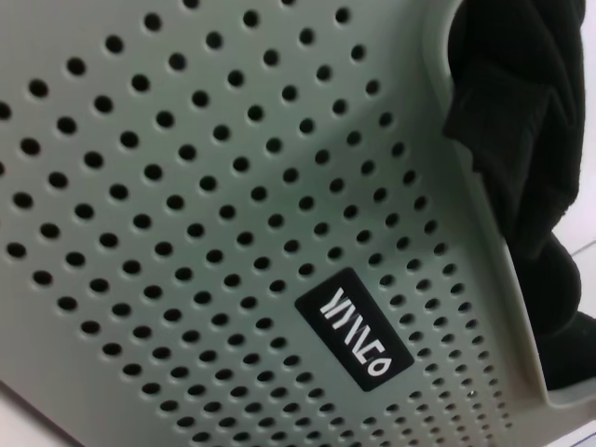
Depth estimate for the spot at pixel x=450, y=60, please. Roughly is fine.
about 14cm
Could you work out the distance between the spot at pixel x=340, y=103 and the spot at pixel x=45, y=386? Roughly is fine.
about 11cm
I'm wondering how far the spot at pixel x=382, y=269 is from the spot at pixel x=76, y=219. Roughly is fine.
about 9cm
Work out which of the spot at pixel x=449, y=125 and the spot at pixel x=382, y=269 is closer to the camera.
the spot at pixel x=449, y=125
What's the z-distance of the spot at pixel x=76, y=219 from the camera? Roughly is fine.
about 14cm
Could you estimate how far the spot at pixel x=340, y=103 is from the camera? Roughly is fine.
about 15cm
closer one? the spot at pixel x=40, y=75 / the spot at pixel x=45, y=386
the spot at pixel x=40, y=75
